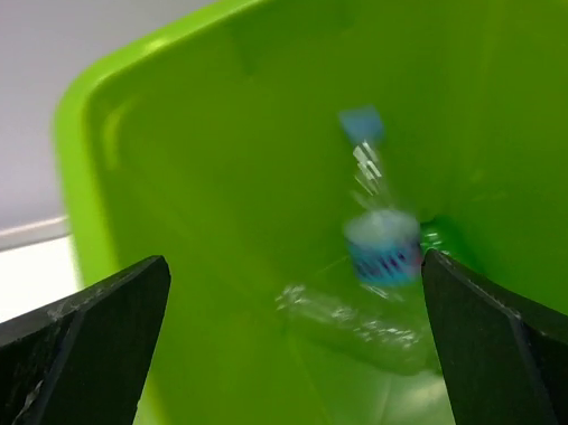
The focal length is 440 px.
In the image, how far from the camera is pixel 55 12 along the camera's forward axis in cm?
41.3

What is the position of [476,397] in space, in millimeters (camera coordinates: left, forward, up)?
(-44, 99, -43)

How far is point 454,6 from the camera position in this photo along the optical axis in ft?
0.923

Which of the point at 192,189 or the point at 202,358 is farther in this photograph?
the point at 192,189

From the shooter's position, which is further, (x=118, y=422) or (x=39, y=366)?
(x=118, y=422)

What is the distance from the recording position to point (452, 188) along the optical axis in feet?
1.362

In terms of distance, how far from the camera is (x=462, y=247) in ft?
1.475

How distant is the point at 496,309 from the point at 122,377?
0.298ft

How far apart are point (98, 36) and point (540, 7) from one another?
0.389 meters

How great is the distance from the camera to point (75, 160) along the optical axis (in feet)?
0.713

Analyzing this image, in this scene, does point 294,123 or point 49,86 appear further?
point 49,86

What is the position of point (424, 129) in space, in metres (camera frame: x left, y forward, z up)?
(-0.117, 0.364, 0.070)

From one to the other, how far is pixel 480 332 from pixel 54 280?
2.193 ft

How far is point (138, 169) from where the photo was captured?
0.254 m

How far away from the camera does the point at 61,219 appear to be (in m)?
0.701

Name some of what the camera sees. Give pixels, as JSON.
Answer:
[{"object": "clear bottle", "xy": [342, 319]}, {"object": "blurred blue-labelled bottle", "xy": [381, 246]}]

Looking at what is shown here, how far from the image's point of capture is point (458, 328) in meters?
0.110

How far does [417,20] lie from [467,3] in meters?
0.033
